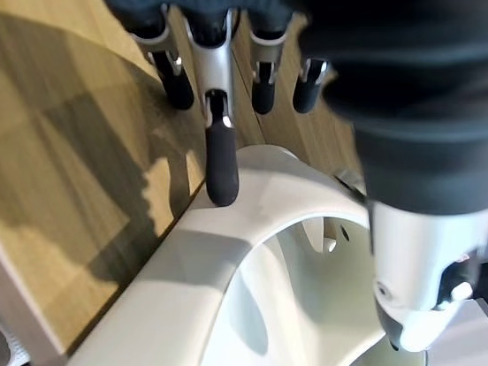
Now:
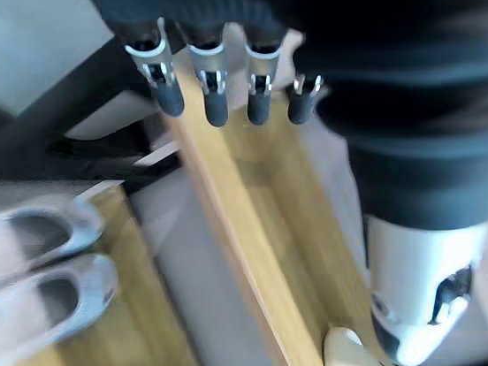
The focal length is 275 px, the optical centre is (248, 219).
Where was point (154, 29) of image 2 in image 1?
on the gripper
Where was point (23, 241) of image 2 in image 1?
out of view
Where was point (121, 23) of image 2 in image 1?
on the gripper
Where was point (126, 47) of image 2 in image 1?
on the gripper
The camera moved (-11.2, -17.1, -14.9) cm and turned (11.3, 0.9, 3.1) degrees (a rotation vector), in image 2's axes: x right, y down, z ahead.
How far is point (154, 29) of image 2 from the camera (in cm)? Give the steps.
Same point in image 1: it moves with the camera, so can't triangulate
Depth ≈ 8.6 cm
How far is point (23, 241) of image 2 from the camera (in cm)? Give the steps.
Same point in image 1: out of view, so can't triangulate
Depth ≈ 38.3 cm
